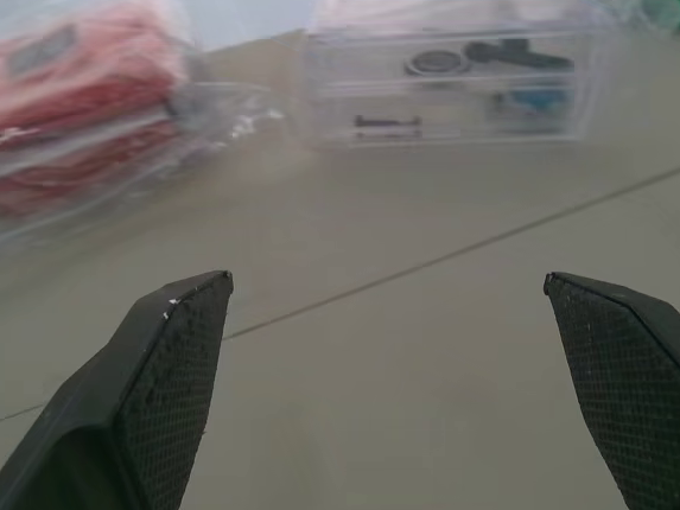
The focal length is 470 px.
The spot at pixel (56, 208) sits 0.345 metres from the camera.
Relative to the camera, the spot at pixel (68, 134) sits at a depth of 0.340 metres.
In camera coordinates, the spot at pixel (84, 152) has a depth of 0.336 metres.
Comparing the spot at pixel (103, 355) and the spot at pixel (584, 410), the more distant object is the spot at pixel (584, 410).
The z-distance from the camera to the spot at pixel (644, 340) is 0.068 metres.
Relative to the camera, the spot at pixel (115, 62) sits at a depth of 0.368 metres.
